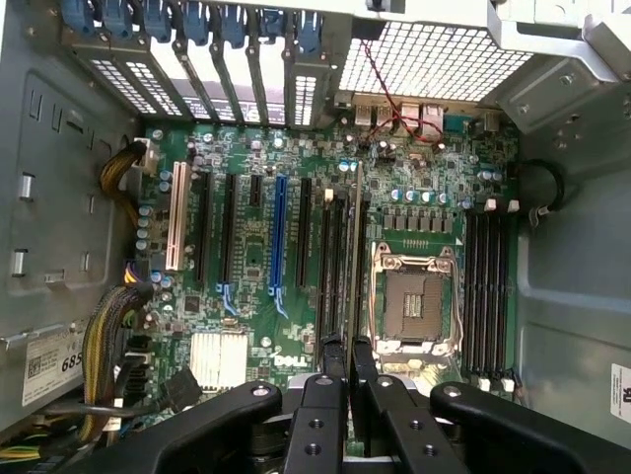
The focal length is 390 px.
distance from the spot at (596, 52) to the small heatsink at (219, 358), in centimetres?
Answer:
roughly 31.3 centimetres
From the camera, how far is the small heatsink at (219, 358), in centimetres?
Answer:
Depth: 30.4 centimetres.
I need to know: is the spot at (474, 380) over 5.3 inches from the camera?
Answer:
Yes
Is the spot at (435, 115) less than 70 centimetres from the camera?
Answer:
Yes
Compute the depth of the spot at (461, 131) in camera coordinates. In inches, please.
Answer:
13.2 inches, roughly.
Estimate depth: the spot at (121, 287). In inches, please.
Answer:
9.5 inches or so.
